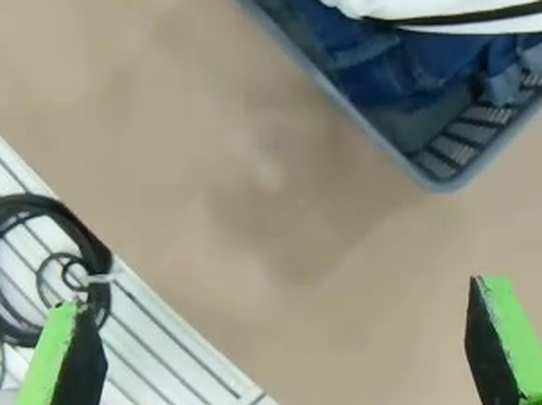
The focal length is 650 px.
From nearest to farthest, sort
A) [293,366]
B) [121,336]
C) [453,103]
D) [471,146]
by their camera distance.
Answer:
1. [471,146]
2. [453,103]
3. [293,366]
4. [121,336]

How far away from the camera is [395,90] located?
17.63 inches

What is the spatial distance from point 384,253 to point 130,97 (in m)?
0.239

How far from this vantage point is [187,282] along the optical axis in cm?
52.9

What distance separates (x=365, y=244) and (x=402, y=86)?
0.454ft

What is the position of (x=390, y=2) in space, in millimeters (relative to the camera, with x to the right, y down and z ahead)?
(68, -115, 360)

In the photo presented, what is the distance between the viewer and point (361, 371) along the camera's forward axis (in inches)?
21.06

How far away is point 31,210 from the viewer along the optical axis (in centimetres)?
66.3

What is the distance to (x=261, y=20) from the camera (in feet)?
1.222

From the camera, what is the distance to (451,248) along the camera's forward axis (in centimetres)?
51.7

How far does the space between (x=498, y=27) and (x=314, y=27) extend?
15.9 centimetres

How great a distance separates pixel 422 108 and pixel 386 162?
2.02 inches

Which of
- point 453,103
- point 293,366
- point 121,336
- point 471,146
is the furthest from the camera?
point 121,336

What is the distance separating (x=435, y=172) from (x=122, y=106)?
0.819ft

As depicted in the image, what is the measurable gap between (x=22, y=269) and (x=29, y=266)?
1.0 cm

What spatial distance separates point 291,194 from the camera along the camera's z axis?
0.516m

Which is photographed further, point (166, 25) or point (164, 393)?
point (164, 393)

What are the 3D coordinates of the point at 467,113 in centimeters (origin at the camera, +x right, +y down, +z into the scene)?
(14.9, -6.6, 47.9)

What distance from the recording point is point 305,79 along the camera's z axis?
0.502 meters

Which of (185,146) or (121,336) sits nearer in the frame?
(185,146)

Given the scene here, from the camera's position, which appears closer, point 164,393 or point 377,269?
point 377,269

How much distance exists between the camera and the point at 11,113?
0.516 meters

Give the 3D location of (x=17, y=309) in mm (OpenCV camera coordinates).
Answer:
(-282, 122, 687)
